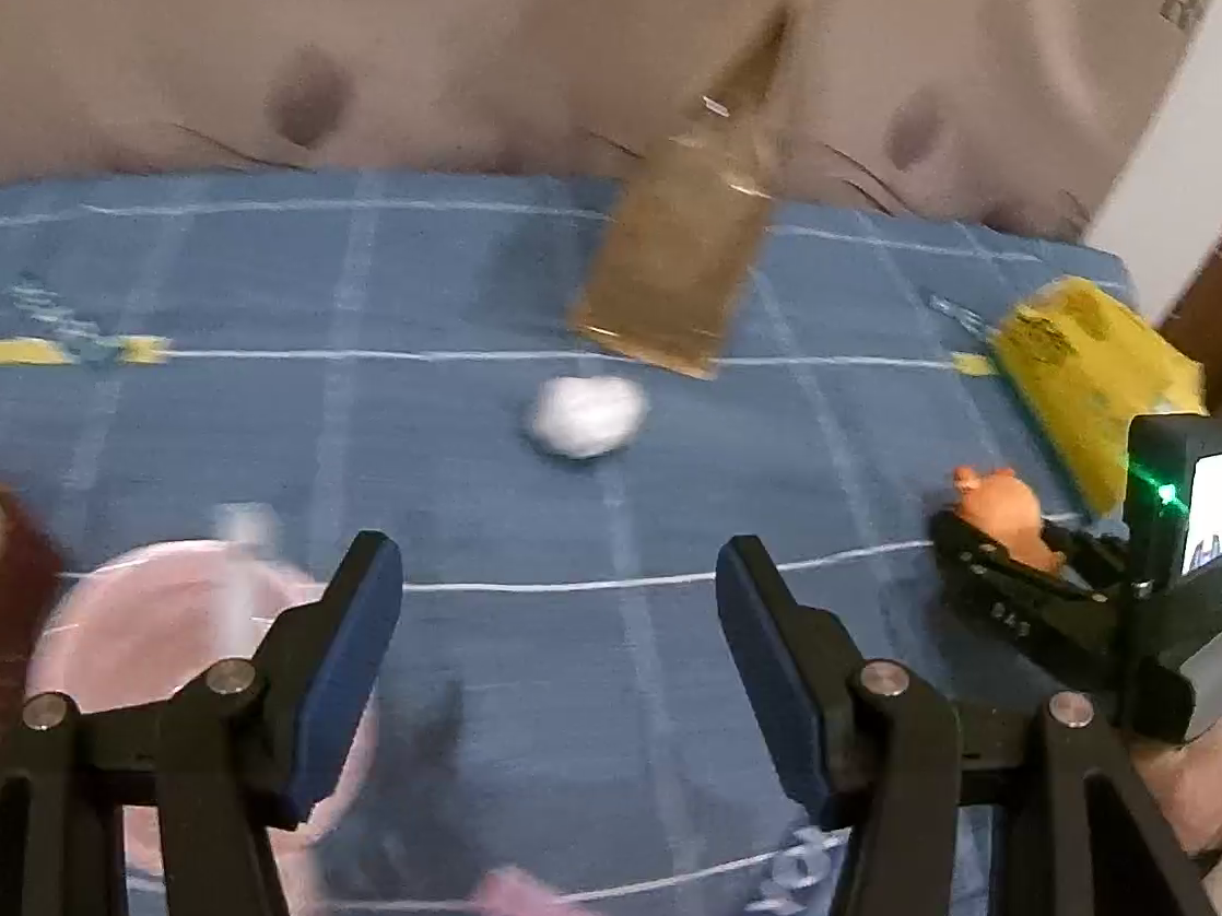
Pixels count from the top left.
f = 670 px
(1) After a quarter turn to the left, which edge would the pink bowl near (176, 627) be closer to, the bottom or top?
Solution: bottom
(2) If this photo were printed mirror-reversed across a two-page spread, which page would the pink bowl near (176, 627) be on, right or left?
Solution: right
